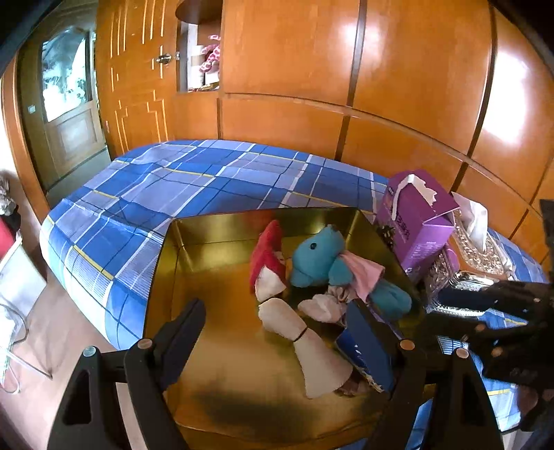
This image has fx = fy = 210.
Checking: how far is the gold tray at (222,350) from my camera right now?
8.1 inches
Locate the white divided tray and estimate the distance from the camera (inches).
The camera can't see the white divided tray from here.
